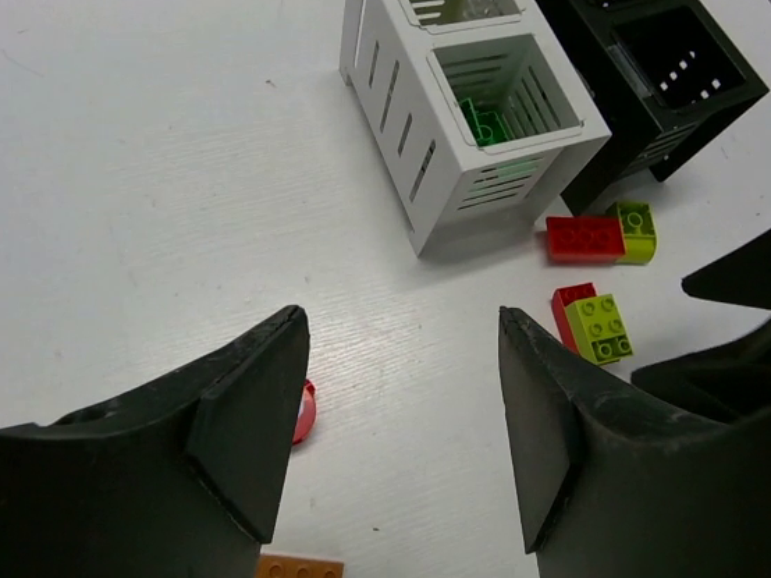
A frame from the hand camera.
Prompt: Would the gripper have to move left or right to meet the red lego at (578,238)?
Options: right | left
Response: right

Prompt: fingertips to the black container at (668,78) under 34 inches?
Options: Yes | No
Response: Yes

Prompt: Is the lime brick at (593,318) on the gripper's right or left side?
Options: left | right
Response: right

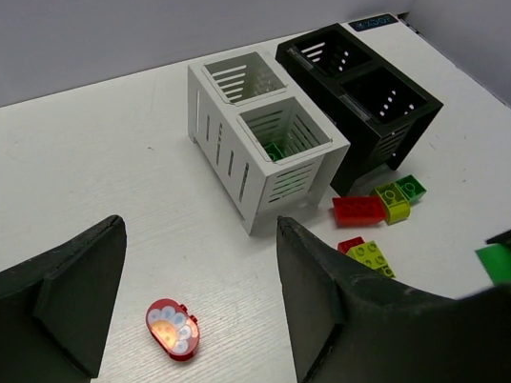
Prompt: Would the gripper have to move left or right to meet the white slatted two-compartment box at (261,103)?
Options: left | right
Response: right

